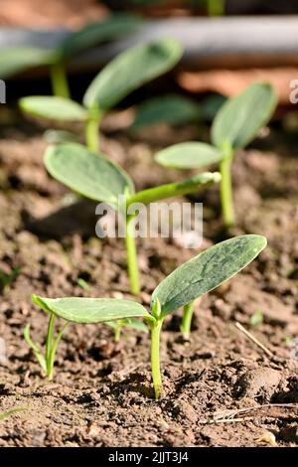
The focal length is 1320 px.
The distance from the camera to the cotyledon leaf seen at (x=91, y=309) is 16.3 inches.
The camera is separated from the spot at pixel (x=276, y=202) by 23.2 inches.
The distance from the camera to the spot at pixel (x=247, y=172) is 24.1 inches.
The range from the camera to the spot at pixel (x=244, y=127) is 22.1 inches.
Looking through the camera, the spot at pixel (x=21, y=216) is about 22.7 inches away.
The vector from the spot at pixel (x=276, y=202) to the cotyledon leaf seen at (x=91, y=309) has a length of 7.7 inches.
